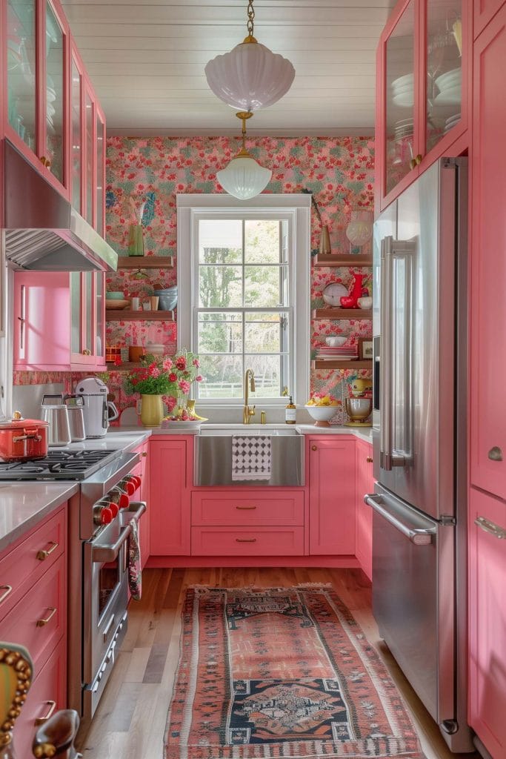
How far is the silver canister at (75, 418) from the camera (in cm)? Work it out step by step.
Edges: (72, 395), (79, 442)
True size: about 23.9 cm
Apparent size = sqrt((79 - 72)^2 + (442 - 395)^2) = 48 px
Focal length: about 610 px
Distance from the camera = focal length * true size / apparent size = 610 * 23.9 / 48 = 303.7 cm
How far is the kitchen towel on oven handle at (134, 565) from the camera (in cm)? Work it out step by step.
Edges: (131, 520), (137, 601)
True size: about 33.5 cm
Apparent size = sqrt((137 - 131)^2 + (601 - 520)^2) = 81 px
Distance from the camera = focal length * true size / apparent size = 610 * 33.5 / 81 = 252.3 cm
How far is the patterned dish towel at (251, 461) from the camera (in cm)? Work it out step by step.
Edges: (252, 435), (252, 482)
True size: about 28.7 cm
Apparent size = 482 - 435 = 47 px
Distance from the camera = focal length * true size / apparent size = 610 * 28.7 / 47 = 372.5 cm
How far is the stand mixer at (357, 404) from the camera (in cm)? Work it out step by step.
Edges: (358, 378), (358, 424)
True size: about 31.6 cm
Apparent size = 424 - 378 = 46 px
Distance from the camera = focal length * true size / apparent size = 610 * 31.6 / 46 = 419.0 cm
